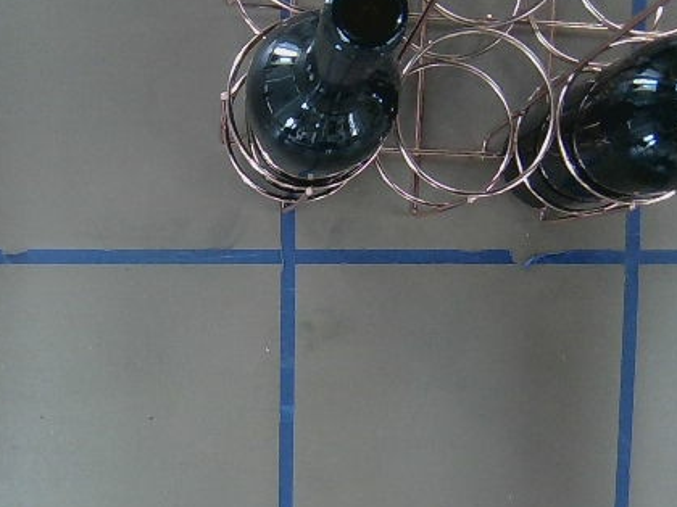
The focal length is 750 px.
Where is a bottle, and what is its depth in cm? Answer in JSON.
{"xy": [323, 76], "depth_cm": 28.9}
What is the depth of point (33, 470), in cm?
50.4
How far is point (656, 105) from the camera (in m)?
0.337
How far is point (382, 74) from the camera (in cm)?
32.5
